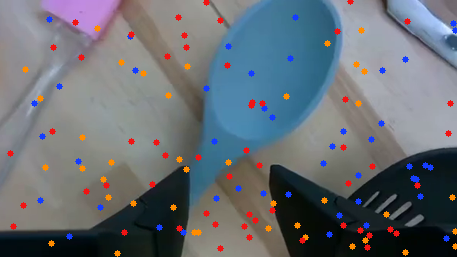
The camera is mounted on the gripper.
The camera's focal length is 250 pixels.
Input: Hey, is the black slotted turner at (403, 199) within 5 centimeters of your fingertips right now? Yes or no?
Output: no
